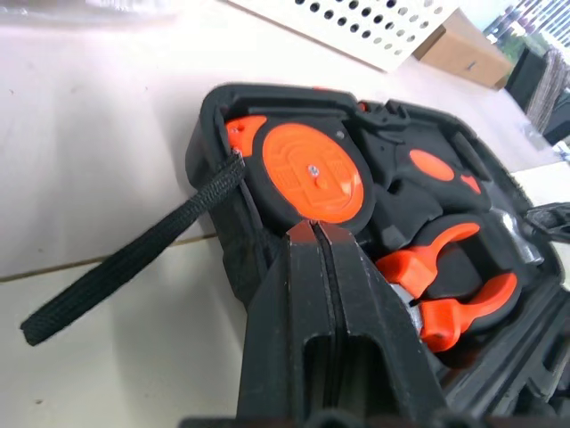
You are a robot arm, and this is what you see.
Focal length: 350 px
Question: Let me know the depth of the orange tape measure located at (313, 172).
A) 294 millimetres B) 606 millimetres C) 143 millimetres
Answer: C

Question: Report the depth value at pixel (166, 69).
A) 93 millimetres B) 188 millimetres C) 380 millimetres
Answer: B

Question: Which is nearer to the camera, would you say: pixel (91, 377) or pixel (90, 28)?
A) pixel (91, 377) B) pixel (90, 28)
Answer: A

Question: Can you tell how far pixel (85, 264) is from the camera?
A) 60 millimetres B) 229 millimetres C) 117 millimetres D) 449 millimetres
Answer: C

